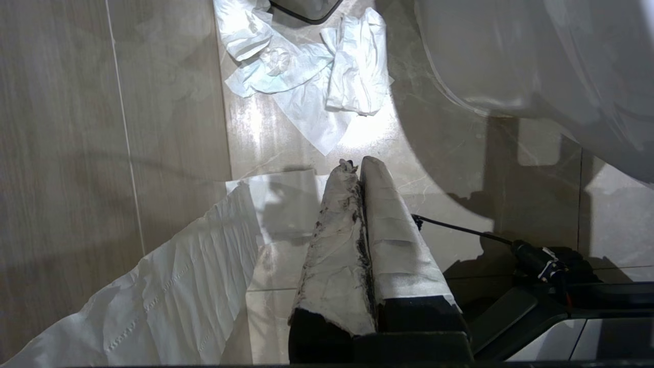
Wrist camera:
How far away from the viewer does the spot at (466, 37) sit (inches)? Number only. 17.0
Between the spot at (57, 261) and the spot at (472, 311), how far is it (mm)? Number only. 577
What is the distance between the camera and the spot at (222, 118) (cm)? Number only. 56.4
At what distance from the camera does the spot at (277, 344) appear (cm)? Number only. 64.7
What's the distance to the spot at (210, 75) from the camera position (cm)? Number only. 51.8
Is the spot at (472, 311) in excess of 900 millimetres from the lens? No
